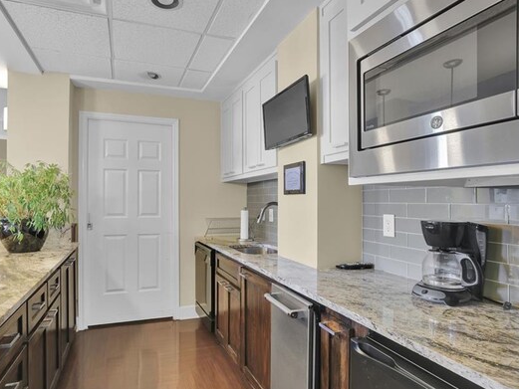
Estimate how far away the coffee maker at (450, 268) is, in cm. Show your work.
Edges: (451, 221), (451, 306)
Physical size ≈ 32.9 cm
Size in pixels = 306 - 221 = 85 px
Focal length ≈ 340 px
Depth = focal length * physical size / size in pixels = 340 * 32.9 / 85 = 131.6 cm
